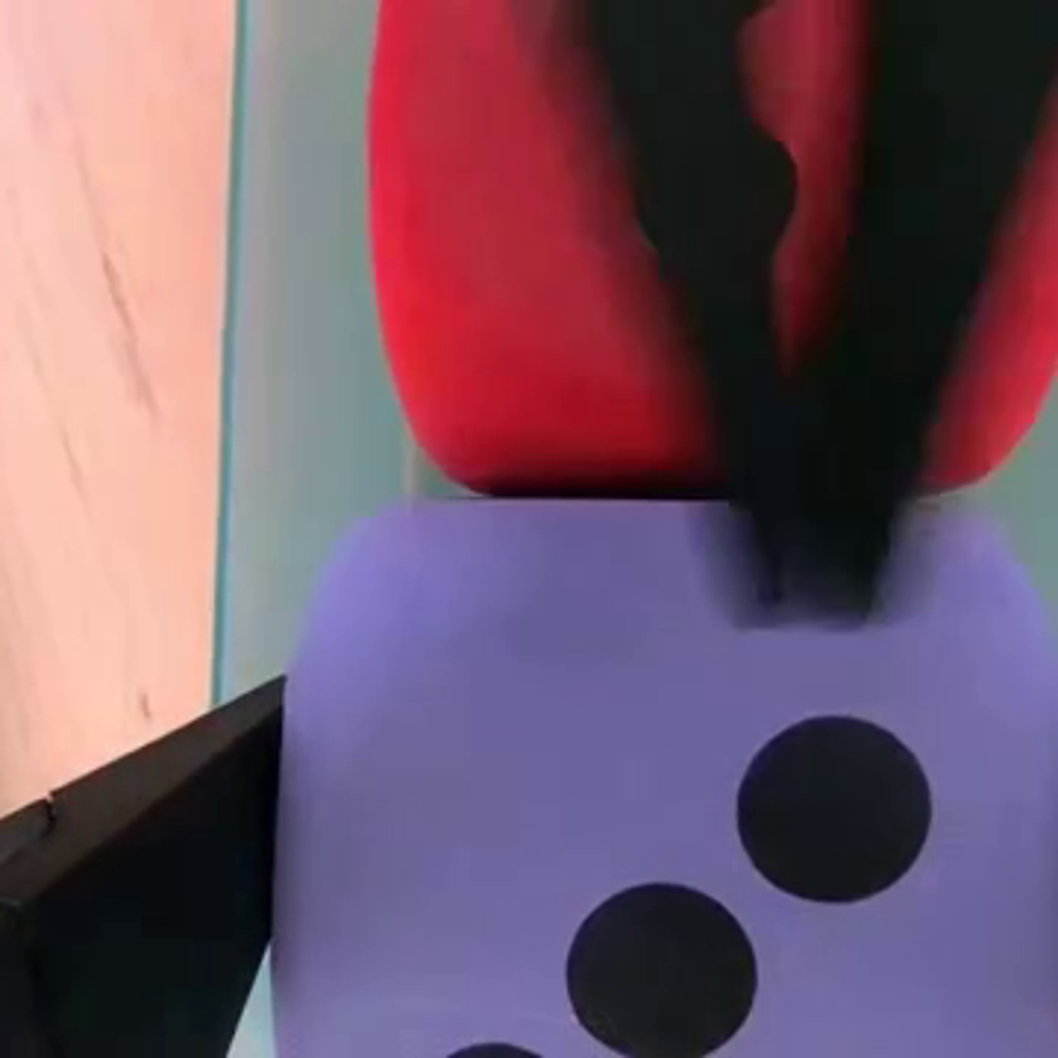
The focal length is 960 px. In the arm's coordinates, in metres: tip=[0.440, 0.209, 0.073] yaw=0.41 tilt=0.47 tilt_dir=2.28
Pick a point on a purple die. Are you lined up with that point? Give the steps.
Purple die: pixel (653, 794)
Going straight down, the gripper lands at: (660, 705)
Error right in the picture ~ 0.002 m
Error up in the picture ~ -0.006 m
Picture right, in the arm's axes = (cos(yaw), sin(yaw)) = (cos(0.41), sin(0.41)) = (0.917, 0.399)
Picture up, in the arm's axes = (-sin(yaw), cos(yaw)) = (-0.399, 0.917)
Move = error right * picture right + error up * picture up = 0.002 * (0.917, 0.399) + (-0.006) * (-0.399, 0.917) = (0.004, -0.005) m
New position = tip + move = (0.440, 0.209) + (0.004, -0.005) = (0.444, 0.204) m
Distance to move = sqrt(0.004**2 + (-0.005)**2) = 0.006 m
Lined up (within 0.02 m)? 0.006 < 0.02, so yes
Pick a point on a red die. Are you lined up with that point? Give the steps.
Red die: pixel (509, 268)
Going straight down, the gripper lands at: (660, 705)
Error right in the picture ~ -0.009 m
Error up in the picture ~ 0.039 m
Picture right, in the arm's axes = (cos(yaw), sin(yaw)) = (cos(0.41), sin(0.41)) = (0.917, 0.399)
Picture up, in the arm's axes = (-sin(yaw), cos(yaw)) = (-0.399, 0.917)
Move = error right * picture right + error up * picture up = -0.009 * (0.917, 0.399) + 0.039 * (-0.399, 0.917) = (-0.024, 0.032) m
New position = tip + move = (0.440, 0.209) + (-0.024, 0.032) = (0.416, 0.241) m
Distance to move = sqrt((-0.024)**2 + 0.032**2) = 0.040 m
Lined up (within 0.02 m)? 0.040 >= 0.02, so no
